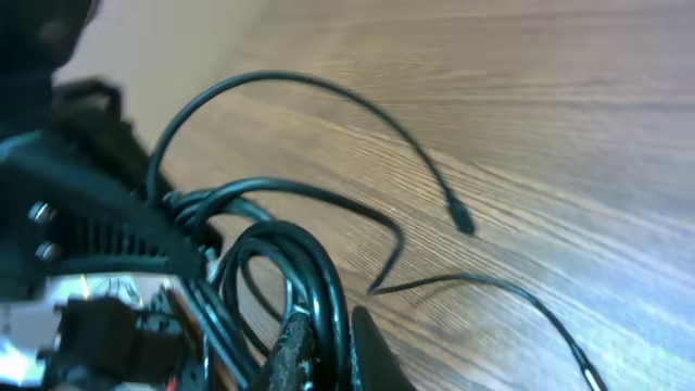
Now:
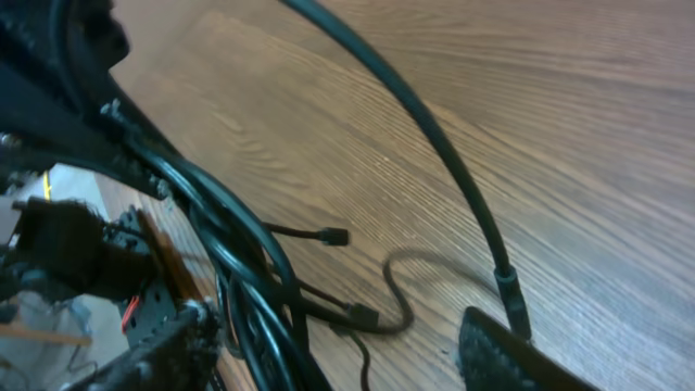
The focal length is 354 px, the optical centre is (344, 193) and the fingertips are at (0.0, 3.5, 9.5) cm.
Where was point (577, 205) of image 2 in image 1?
[583, 230]
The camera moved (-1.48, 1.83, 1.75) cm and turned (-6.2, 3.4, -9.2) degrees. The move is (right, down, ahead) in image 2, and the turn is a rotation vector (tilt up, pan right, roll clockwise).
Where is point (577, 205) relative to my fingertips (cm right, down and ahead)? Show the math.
Same point in image 1: (583, 230)
Lens distortion: small
Without the rotation = (583, 230) rotated by (6.2, -3.4, 9.2) degrees = (546, 225)
Disparity in x = 546 − 577 = -31 px
Pixels from centre = 546 − 344 = 202 px
Depth = (focal length × move right − pixels from centre × move ahead) / disparity = (354 × (-1.48) − 202 × 1.75) / (-31) = (-523.92 − 353.5) / (-31) = -877.42 / (-31) = 28.3 cm
Right of the camera ≈ 18.9 cm
Down from the camera ≈ 1.0 cm
From the fingertips = (right, down, depth) − fingertips = (18.9, 1.0, 28.3) − (0.0, 3.5, 9.5) = (18.9, -2.5, 18.8) cm
Is that point where the fingertips would close? no
